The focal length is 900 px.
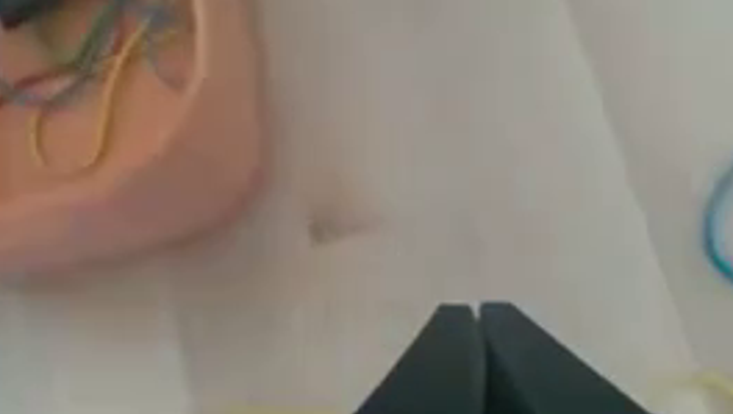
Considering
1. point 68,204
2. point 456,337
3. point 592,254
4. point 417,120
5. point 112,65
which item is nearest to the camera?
point 456,337

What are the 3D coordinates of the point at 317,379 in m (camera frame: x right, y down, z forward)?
(-0.014, 0.050, 0.261)

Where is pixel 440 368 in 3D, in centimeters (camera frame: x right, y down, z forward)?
(0.7, 1.6, 9.1)

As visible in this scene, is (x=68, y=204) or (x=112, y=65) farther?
(x=112, y=65)

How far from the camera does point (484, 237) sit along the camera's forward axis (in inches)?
10.34

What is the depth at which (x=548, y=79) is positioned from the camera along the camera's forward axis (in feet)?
0.89

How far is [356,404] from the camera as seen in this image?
0.26m

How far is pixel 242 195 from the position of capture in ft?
0.91

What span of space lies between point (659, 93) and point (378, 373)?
11.6 cm

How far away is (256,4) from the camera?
30.4 centimetres

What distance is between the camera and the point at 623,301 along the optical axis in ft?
0.81

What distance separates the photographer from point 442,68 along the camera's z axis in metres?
0.28

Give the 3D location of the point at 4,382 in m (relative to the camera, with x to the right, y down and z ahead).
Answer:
(-0.114, 0.055, 0.284)

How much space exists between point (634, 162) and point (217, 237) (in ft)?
0.42

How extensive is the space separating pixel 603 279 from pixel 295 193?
0.10 meters

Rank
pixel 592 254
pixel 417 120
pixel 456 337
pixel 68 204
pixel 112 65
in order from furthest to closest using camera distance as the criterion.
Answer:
pixel 112 65 > pixel 417 120 > pixel 592 254 > pixel 68 204 > pixel 456 337

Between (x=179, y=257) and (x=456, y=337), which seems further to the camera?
(x=179, y=257)

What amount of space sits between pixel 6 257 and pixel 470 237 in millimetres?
131

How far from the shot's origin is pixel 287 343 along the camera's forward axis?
267 millimetres

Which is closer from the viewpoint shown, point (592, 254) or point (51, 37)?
point (592, 254)

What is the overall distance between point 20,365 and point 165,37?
0.380 ft

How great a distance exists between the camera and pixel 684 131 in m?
0.26

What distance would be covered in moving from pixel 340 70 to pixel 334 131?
2.1 centimetres
